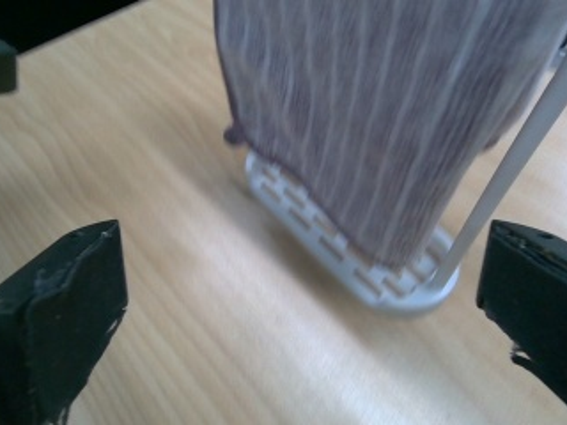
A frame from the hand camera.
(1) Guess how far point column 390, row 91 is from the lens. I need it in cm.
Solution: 14 centimetres
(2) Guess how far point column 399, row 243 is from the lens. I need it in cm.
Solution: 18 centimetres
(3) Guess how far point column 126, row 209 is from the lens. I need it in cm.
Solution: 29 centimetres
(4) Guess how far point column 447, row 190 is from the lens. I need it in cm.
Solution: 15 centimetres
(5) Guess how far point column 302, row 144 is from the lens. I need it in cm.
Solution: 19 centimetres
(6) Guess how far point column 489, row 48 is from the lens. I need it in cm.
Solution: 11 centimetres
